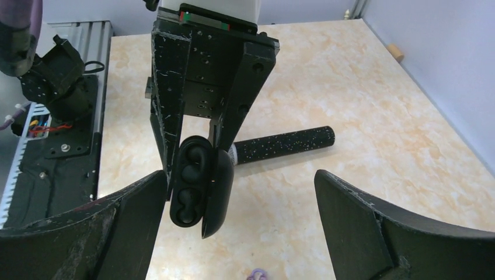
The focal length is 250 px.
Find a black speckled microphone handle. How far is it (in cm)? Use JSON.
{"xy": [291, 143], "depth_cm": 44.5}
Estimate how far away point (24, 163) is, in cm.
41.1
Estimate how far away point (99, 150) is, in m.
0.447
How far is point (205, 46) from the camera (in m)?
0.158
